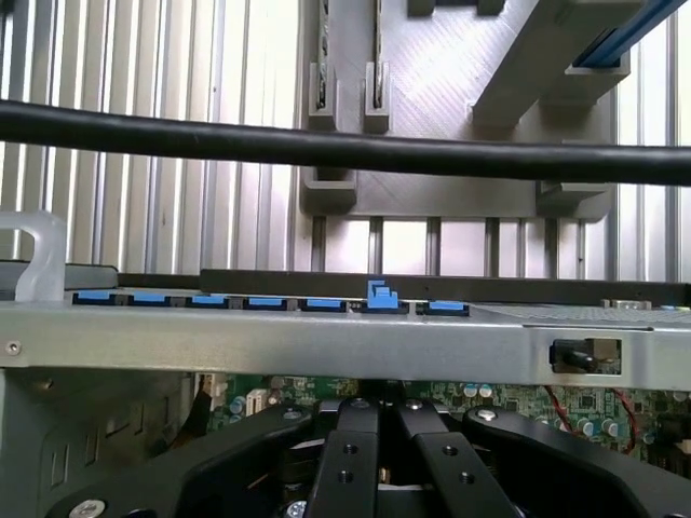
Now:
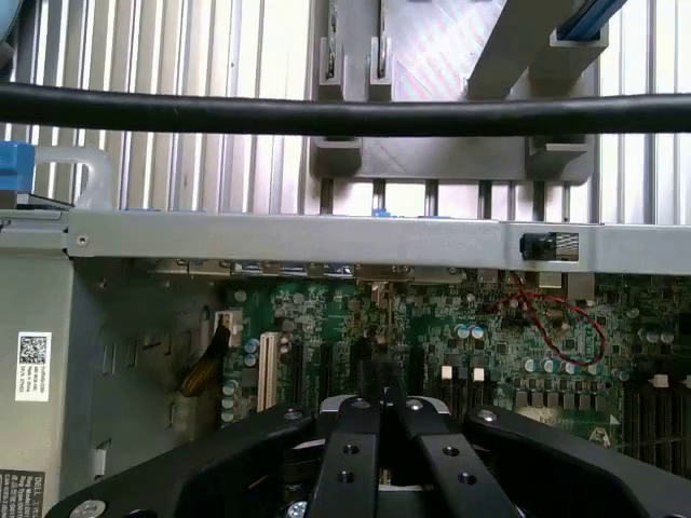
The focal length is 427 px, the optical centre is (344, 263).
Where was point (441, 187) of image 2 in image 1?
[443, 225]
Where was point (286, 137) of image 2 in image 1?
[274, 169]
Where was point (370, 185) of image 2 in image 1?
[367, 222]
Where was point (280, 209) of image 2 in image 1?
[268, 252]
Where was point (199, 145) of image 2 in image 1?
[179, 178]
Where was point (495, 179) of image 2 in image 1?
[503, 217]
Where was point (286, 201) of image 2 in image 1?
[275, 242]
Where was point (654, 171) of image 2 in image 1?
[677, 205]
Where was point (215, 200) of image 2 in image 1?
[197, 242]
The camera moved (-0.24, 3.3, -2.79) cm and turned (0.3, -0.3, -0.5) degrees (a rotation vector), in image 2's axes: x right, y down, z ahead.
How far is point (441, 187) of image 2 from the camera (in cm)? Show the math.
Match in image 1: (443, 225)
Lens distortion: small
Without the rotation = (443, 225) rotated by (-0.3, 0.3, 0.5) degrees = (446, 228)
Parallax in y = 228 - 187 = 41 px
Pixels from centre = 228 - 263 = -35 px
Depth = (focal length * move down - pixels from centre * move ahead) / parallax = (427 * 3.3 - (-35) * (-2.79)) / 41 = (1409.1 - 97.65) / 41 = 1311.45 / 41 = 32.0 cm
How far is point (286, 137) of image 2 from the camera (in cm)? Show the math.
Match in image 1: (274, 169)
Lens distortion: small
Without the rotation = (274, 169) rotated by (-0.3, 0.3, 0.5) degrees = (277, 171)
Parallax in y = 171 - 137 = 34 px
Pixels from centre = 171 - 263 = -92 px
Depth = (focal length * move down - pixels from centre * move ahead) / parallax = (427 * 3.3 - (-92) * (-2.79)) / 34 = (1409.1 - 256.68) / 34 = 1152.42 / 34 = 33.9 cm
